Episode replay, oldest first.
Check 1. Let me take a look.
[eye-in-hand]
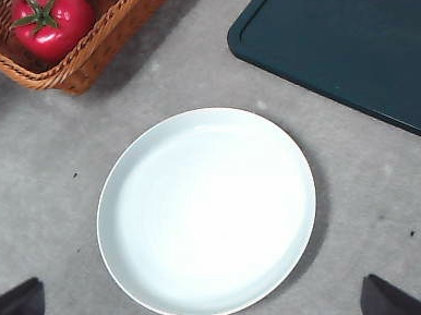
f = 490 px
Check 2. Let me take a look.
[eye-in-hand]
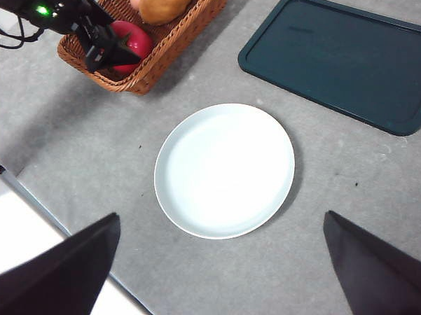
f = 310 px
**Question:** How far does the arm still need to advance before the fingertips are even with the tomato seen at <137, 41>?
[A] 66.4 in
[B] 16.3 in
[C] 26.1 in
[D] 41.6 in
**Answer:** [B] 16.3 in

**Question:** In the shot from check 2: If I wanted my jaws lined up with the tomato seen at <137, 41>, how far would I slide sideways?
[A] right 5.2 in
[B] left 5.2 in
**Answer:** [B] left 5.2 in

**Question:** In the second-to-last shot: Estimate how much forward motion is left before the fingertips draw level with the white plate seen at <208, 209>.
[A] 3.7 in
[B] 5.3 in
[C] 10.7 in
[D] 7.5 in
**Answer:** [C] 10.7 in

